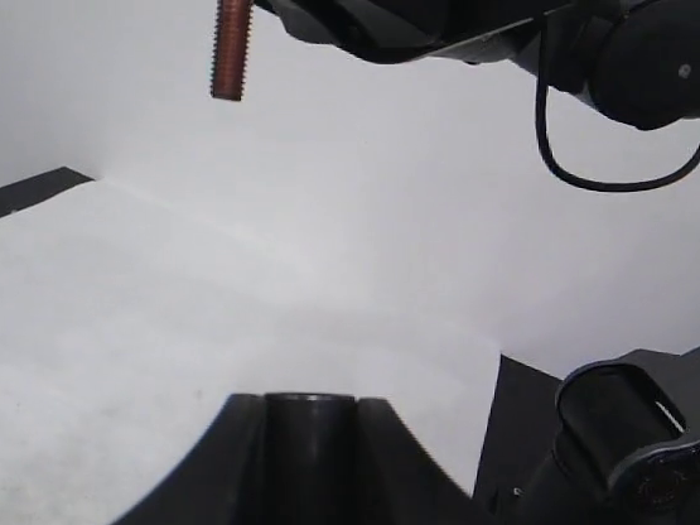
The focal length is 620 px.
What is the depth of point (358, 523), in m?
0.105
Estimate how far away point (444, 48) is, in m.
0.207
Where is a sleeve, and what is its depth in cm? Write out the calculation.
Position in the image: (303, 506)
Endpoints: (263, 494), (355, 496)
Apparent span = sqrt((355 - 263)**2 + (496 - 494)**2) = 92 px
True span ~ 1.6 cm
Depth = focal length * true span / apparent span = 620 * 1.6 / 92 = 10.8 cm
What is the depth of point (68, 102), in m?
0.847
